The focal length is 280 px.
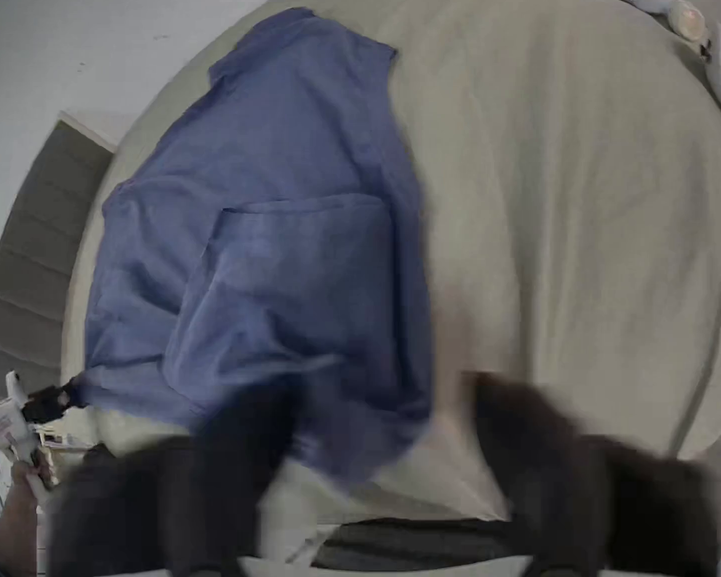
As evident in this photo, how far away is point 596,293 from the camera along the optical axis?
10.5 cm

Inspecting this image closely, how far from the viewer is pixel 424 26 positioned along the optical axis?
0.196 m

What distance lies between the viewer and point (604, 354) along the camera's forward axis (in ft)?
0.322

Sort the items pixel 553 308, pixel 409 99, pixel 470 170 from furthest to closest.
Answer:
1. pixel 409 99
2. pixel 470 170
3. pixel 553 308

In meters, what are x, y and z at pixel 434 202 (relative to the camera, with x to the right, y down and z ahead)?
(0.042, -0.049, 0.152)

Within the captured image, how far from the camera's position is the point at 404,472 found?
13.3 centimetres

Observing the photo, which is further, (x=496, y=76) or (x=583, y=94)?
(x=496, y=76)

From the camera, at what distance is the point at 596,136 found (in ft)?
0.367

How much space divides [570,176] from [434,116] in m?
0.100

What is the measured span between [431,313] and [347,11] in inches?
16.94

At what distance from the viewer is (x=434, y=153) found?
15.9cm

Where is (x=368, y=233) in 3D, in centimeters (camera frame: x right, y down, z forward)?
(0.4, -2.9, 14.9)

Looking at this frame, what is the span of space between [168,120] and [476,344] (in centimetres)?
76.5

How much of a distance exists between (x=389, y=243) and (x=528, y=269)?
0.075 m

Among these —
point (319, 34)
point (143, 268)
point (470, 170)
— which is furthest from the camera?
point (143, 268)

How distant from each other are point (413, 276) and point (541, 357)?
0.256ft

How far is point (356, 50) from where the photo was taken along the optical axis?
0.706ft

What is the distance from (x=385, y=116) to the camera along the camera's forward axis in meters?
0.181

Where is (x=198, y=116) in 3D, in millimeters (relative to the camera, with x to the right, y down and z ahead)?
(-266, -264, 349)

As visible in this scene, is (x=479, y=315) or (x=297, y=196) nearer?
(x=479, y=315)

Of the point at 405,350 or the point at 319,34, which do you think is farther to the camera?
the point at 319,34

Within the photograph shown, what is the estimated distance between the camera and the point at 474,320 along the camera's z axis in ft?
0.433

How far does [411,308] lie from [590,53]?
0.246m
